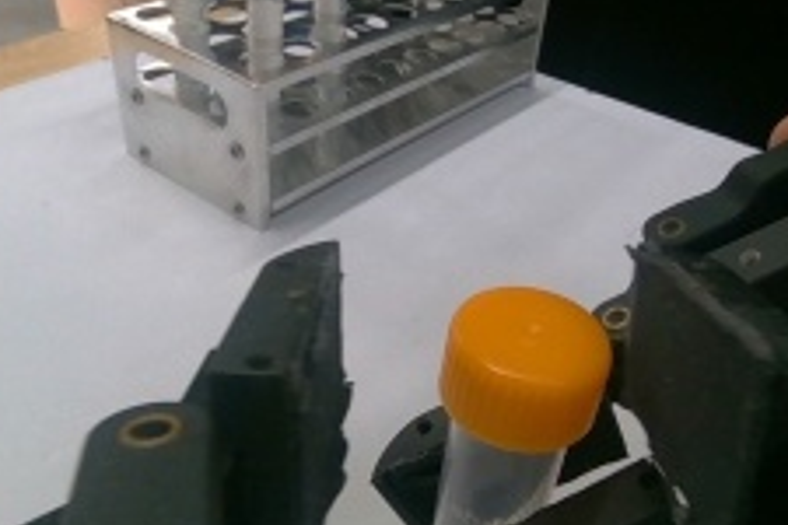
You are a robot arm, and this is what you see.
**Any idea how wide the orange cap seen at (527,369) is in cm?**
2.0 centimeters

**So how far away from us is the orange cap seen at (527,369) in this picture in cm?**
9.4 centimeters

